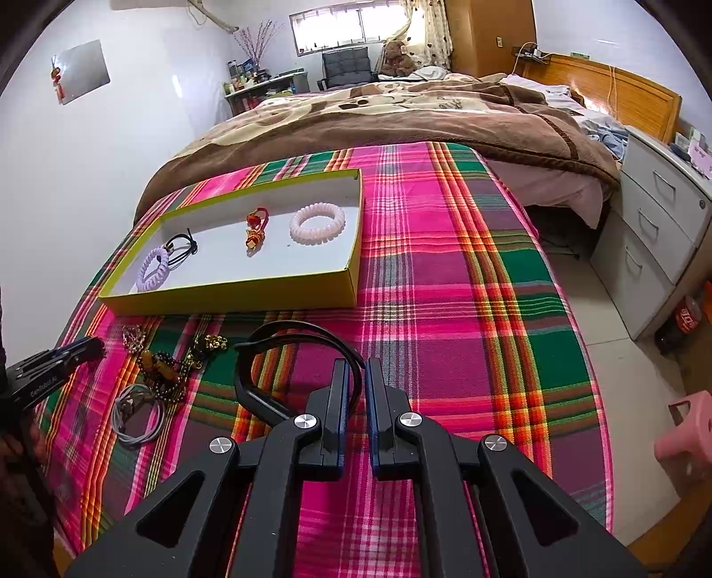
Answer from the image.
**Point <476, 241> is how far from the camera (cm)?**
20.3 cm.

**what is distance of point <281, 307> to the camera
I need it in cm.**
18.4 cm.

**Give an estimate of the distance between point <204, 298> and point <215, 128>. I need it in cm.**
120.6 cm.

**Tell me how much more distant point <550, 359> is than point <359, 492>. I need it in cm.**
2.3 cm.

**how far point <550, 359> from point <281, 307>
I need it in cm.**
17.7 cm.

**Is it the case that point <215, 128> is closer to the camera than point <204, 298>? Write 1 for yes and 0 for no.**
0

